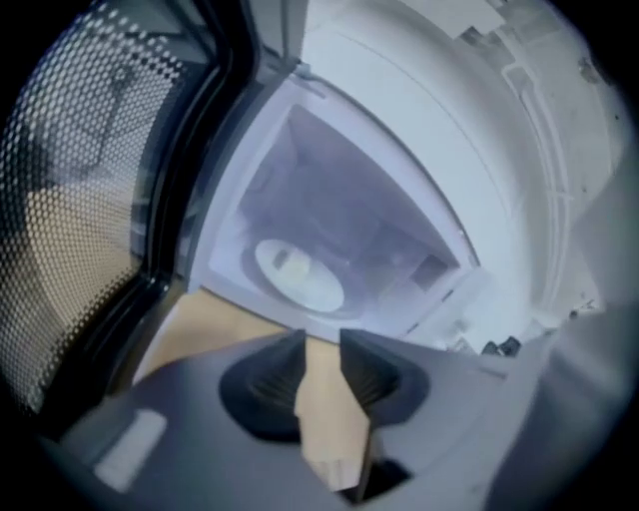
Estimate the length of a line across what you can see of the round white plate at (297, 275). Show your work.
True span ≈ 14.4 cm
Edge pixels: (255, 249), (342, 304)
Apparent span = √((342 − 255)² + (304 − 249)²) = 103 px
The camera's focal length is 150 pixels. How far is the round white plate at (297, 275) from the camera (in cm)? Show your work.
Distance from the camera = focal length × true span ÷ apparent span = 150 × 14.4 ÷ 103 = 21.0 cm
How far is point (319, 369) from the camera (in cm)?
16.3
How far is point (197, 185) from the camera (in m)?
0.08
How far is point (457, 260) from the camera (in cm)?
17.3
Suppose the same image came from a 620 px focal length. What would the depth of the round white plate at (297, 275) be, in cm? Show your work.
Distance from the camera = focal length × true span ÷ apparent span = 620 × 14.4 ÷ 103 = 86.7 cm
